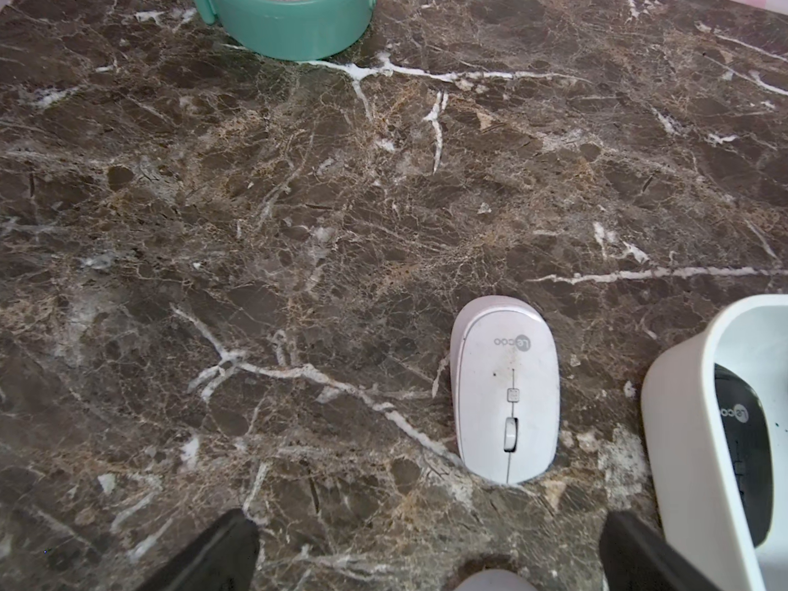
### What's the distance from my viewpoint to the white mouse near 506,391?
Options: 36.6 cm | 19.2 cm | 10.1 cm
19.2 cm

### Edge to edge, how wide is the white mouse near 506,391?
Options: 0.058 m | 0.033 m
0.058 m

